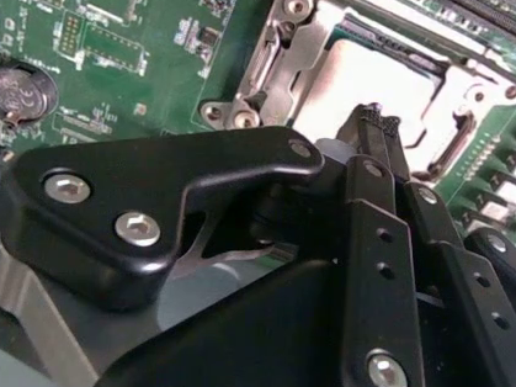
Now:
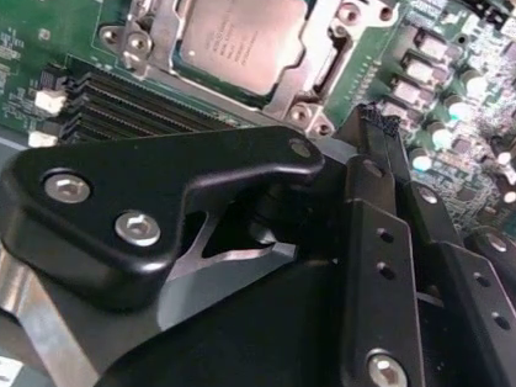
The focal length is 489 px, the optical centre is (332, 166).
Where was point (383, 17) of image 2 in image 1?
[509, 96]
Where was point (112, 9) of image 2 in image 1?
[217, 85]
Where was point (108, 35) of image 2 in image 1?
[210, 110]
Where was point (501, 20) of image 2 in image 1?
out of view
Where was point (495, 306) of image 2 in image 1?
on the gripper
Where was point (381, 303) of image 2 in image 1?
on the gripper
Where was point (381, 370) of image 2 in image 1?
on the gripper
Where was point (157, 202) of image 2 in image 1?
on the gripper
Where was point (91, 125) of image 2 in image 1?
hidden
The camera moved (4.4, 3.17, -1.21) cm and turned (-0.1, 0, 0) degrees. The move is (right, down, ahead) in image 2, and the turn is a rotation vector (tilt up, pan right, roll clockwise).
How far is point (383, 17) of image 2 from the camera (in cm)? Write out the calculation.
In image 1: (509, 96)
Lens distortion: small
Corrected for the turn = (509, 96) rotated by (0.1, 0, 0) degrees = (509, 95)
Disparity in x = 509 - 383 = 126 px
Pixels from centre = 509 - 332 = 177 px
Depth = (focal length × move right - pixels from centre × move ahead) / disparity = (489 × 4.4 - 177 × (-1.21)) / 126 = (2151.6 - (-214.17)) / 126 = 2365.77 / 126 = 18.8 cm
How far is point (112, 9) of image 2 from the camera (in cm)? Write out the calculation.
In image 1: (217, 85)
Lens distortion: small
Corrected for the turn = (217, 85) rotated by (0.1, 0, 0) degrees = (217, 84)
Disparity in x = 217 - 112 = 105 px
Pixels from centre = 217 - 332 = -115 px
Depth = (focal length × move right - pixels from centre × move ahead) / disparity = (489 × 4.4 - (-115) × (-1.21)) / 105 = (2151.6 - 139.15) / 105 = 2012.45 / 105 = 19.2 cm
